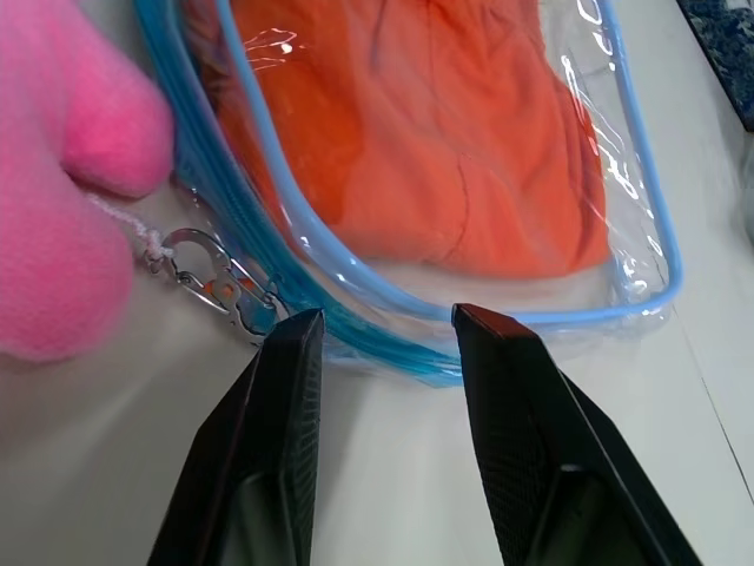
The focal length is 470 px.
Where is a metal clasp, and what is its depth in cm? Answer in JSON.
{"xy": [231, 291], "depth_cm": 11.5}
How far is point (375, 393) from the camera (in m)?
0.131
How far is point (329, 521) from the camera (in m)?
0.113
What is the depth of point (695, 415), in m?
0.226
